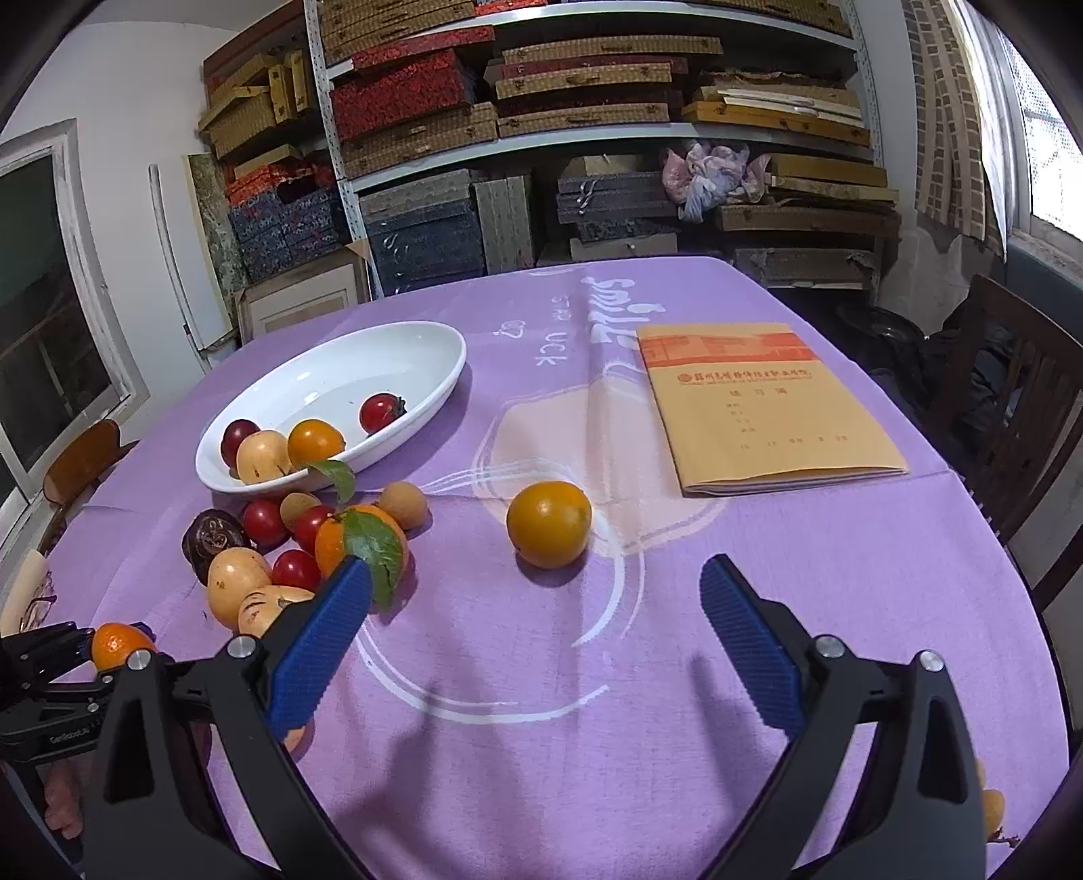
Q: Tell me the coordinates of the orange notebook in the camera's frame of reference, where the axes are x right, y down, z forward, in mm.
A: [141, -22, 241]
